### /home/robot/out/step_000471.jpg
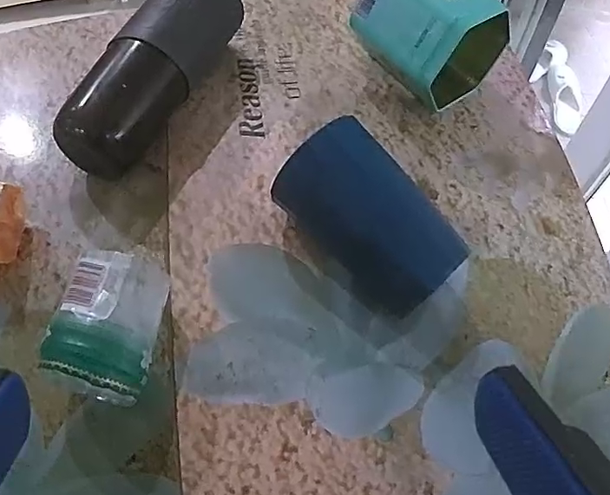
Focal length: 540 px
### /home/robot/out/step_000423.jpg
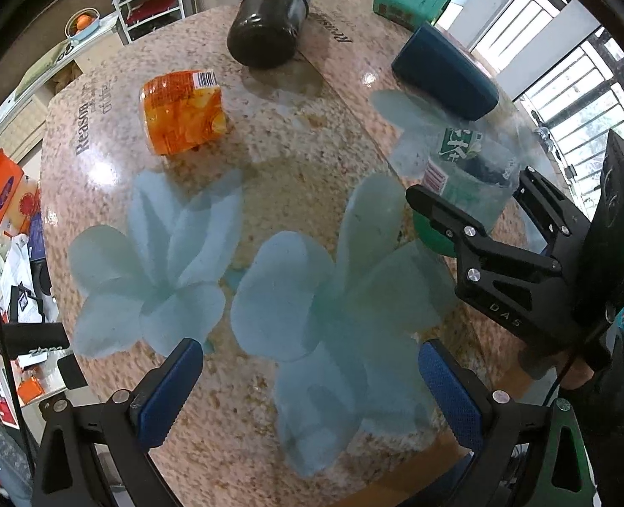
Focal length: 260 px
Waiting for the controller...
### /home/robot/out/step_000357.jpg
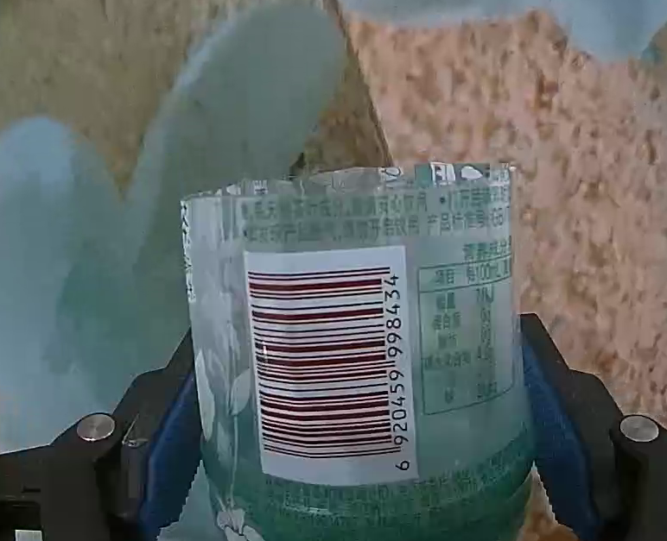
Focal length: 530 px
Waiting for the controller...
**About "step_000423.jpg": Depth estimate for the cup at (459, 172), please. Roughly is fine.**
The cup at (459, 172) sits about 13 cm away.

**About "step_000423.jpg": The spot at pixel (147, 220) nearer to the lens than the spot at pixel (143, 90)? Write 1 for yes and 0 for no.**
0

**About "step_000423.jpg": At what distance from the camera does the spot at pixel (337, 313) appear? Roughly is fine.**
About 18 cm from the camera.

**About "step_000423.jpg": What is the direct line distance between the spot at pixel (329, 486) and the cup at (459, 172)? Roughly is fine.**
It comes to 26 cm.

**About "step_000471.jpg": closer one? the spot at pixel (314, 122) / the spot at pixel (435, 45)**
The spot at pixel (435, 45), I think.

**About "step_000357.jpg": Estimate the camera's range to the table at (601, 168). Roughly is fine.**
Around 18 cm.

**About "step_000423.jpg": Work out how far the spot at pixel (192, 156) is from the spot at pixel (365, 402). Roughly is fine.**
24 cm or so.

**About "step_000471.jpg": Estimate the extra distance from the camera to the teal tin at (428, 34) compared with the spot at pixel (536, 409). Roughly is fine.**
About 26 cm further away.

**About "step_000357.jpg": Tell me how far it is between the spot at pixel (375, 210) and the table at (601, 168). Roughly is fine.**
Roughly 15 cm.

